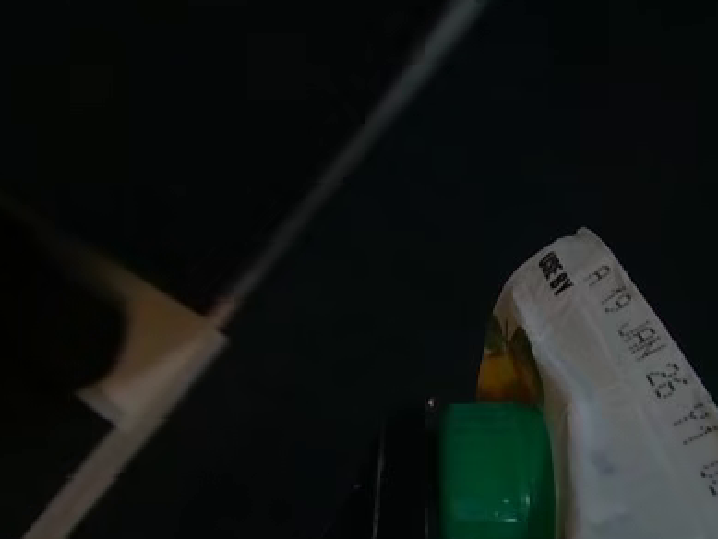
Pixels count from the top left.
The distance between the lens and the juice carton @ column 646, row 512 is 7.2 centimeters.
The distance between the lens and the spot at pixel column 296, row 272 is 73.4 centimeters.
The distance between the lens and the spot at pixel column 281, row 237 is 74.4 centimeters.
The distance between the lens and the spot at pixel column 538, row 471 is 8.2 centimeters.
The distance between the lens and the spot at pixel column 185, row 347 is 72.3 centimeters.
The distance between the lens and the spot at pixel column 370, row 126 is 77.0 centimeters.
